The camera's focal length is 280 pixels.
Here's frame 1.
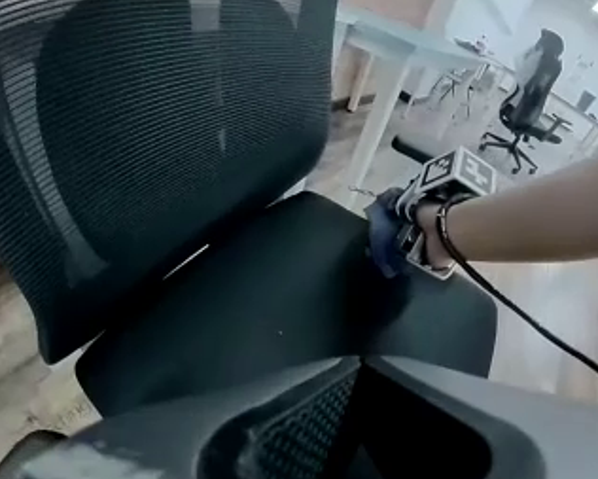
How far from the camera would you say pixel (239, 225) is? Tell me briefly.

Somewhere near 45.0 cm.

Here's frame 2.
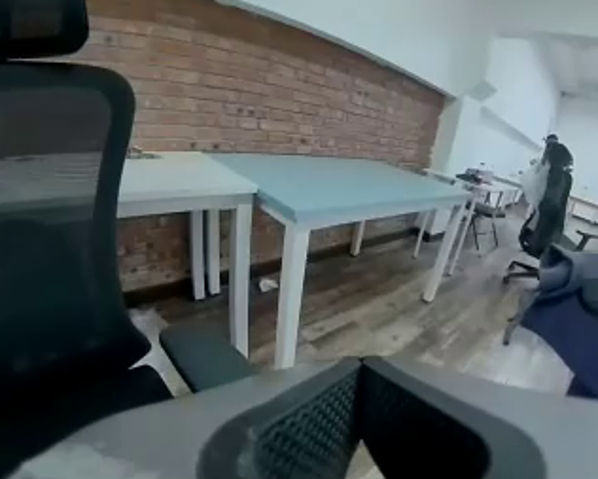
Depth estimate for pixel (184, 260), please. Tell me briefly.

Estimated at 143.9 cm.

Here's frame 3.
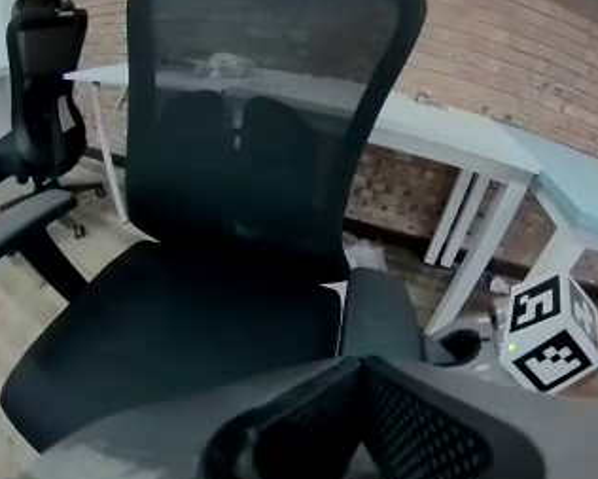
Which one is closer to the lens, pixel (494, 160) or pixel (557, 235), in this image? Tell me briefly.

Pixel (557, 235), it seems.

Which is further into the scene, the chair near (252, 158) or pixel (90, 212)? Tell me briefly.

Pixel (90, 212) is the more distant one.

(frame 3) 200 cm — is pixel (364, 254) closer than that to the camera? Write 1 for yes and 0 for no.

1

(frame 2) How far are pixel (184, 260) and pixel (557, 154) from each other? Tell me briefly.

The distance is about 241.7 cm.

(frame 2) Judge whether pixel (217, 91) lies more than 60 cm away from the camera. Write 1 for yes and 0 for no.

1

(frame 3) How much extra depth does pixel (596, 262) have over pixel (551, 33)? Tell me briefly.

My estimate is 38.3 cm.

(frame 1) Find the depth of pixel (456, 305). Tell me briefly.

It's roughly 41.9 cm from the lens.

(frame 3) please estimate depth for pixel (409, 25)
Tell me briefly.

About 31.9 cm from the camera.

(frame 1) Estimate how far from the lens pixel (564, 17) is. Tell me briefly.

Close to 258.8 cm.

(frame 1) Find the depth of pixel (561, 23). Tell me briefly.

Estimated at 267.7 cm.

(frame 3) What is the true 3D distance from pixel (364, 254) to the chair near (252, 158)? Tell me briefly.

Close to 77.7 cm.

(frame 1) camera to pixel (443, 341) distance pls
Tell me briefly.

Its depth is about 37.6 cm.

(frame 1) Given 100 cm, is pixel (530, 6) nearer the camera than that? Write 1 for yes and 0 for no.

0

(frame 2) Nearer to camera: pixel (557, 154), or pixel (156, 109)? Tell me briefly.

Pixel (156, 109) is nearer the lens.

